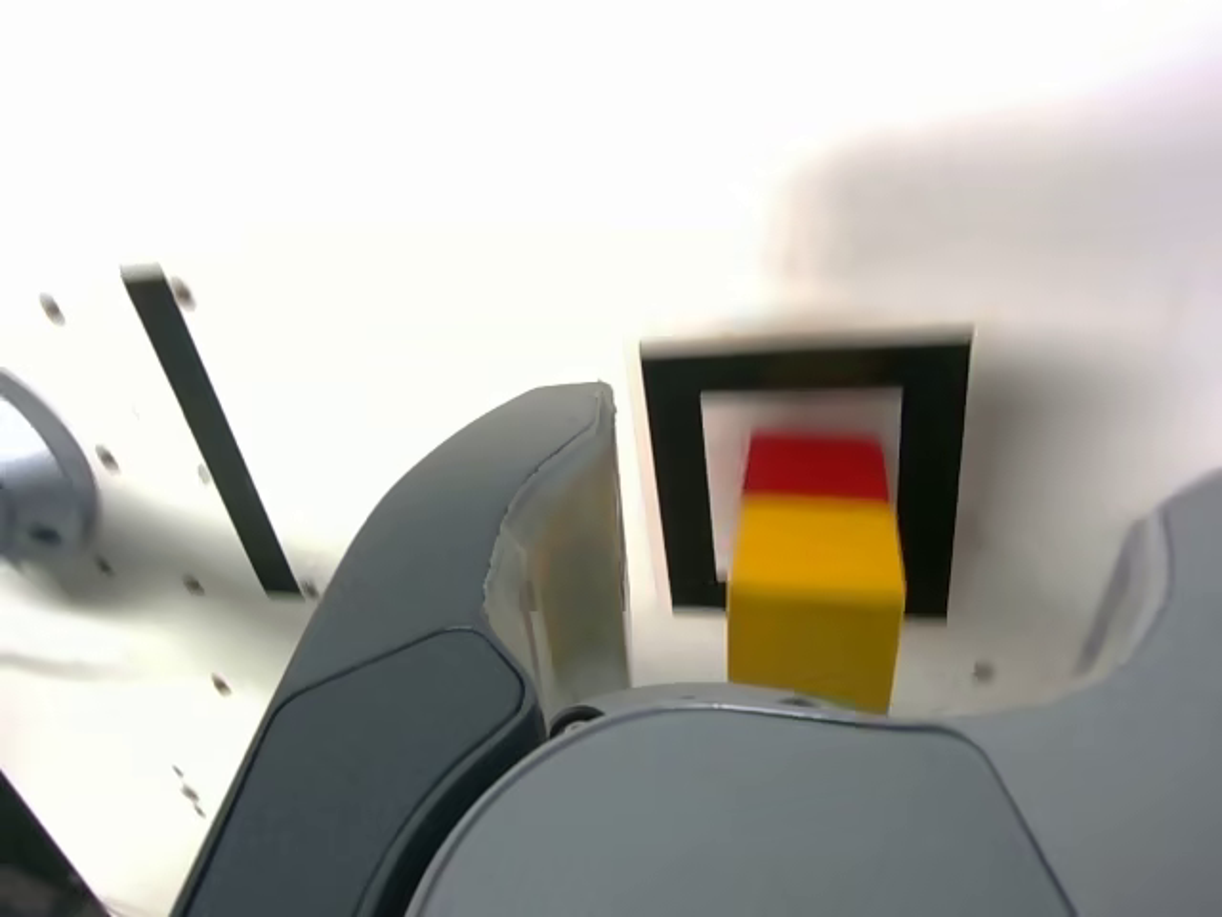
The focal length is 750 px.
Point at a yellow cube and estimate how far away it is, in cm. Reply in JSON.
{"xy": [816, 577], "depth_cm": 18.0}
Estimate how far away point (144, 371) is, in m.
0.29
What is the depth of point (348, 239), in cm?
24.3
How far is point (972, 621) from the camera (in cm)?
25.7
